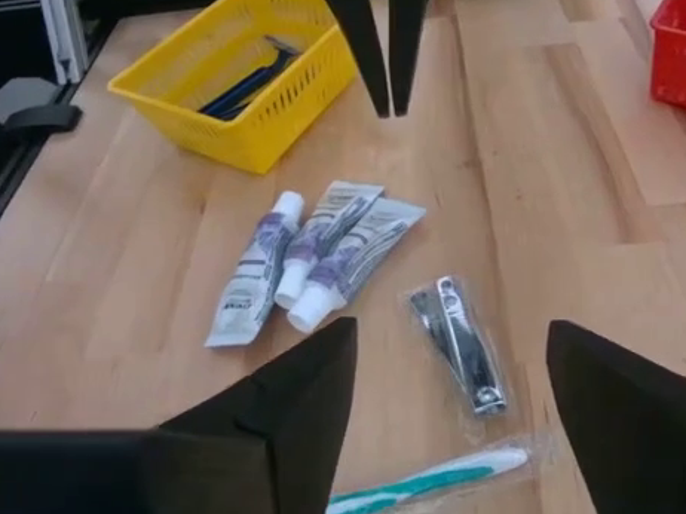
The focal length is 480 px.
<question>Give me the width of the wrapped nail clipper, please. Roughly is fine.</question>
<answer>0.02 m</answer>
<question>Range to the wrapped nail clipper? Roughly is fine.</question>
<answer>0.24 m</answer>
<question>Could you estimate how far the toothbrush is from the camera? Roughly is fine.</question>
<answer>0.20 m</answer>
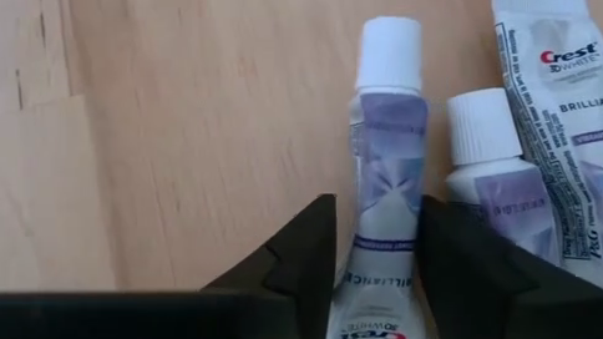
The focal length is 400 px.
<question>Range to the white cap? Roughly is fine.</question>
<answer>0.09 m</answer>
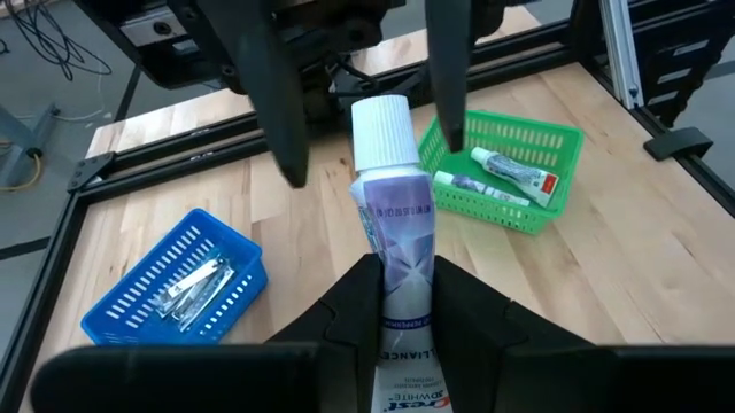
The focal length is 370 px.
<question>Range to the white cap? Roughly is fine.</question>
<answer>0.09 m</answer>
